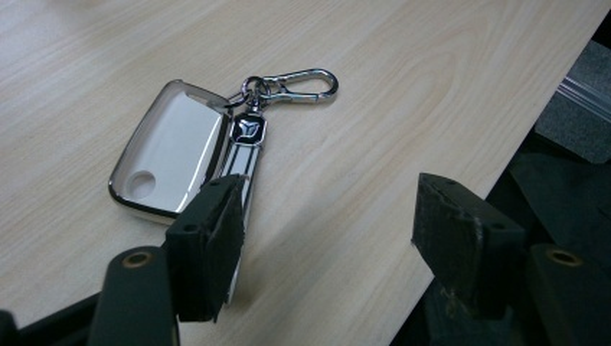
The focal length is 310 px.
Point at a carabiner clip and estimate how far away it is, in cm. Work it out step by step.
Position in the image: (283, 95)
Endpoints: (271, 86), (337, 86)
Size in the image = 337 - 271 = 66 px
Actual size ≈ 3.6 cm
Distance from the camera = focal length * actual size / size in the image = 310 * 3.6 / 66 = 16.9 cm
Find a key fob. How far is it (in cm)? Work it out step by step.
Position in the image: (170, 160)
Endpoints: (141, 215), (209, 93)
Size in the image = sqrt((209 - 141)^2 + (215 - 93)^2) = 140 px
Actual size ≈ 6.4 cm
Distance from the camera = focal length * actual size / size in the image = 310 * 6.4 / 140 = 14.2 cm
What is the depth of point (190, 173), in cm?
13.6
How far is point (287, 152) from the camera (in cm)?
15.6
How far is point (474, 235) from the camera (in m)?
0.07
